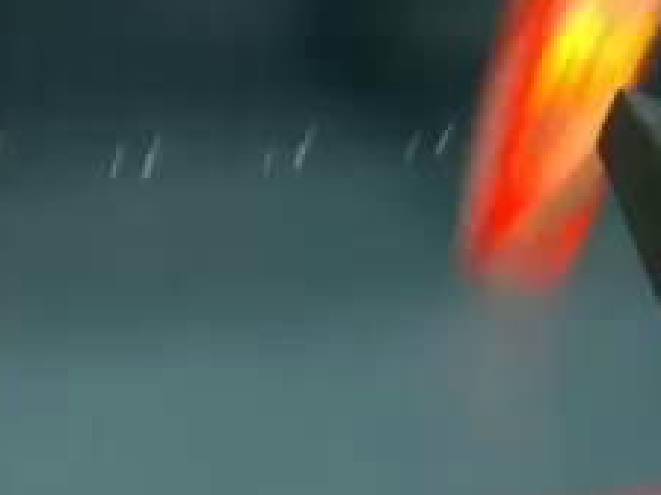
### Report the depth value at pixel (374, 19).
23.2 inches

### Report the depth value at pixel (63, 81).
20.9 inches

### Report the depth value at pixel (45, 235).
21.2 inches

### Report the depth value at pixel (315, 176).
24.6 inches

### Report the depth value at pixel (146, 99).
21.9 inches

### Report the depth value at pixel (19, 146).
21.3 inches

